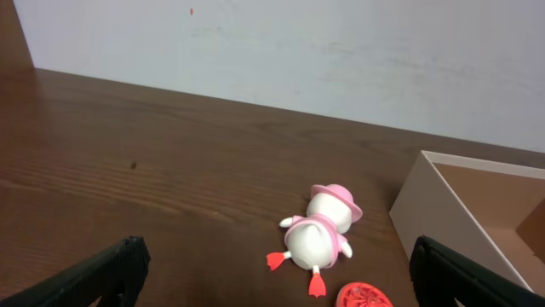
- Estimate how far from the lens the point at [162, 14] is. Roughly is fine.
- 528mm or so.
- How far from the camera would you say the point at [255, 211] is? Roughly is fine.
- Roughly 342mm.
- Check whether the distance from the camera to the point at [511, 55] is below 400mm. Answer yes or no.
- No
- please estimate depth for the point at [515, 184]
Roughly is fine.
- About 343mm.
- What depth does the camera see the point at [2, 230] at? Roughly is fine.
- It's roughly 268mm from the lens.
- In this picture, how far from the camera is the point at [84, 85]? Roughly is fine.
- Looks like 566mm.
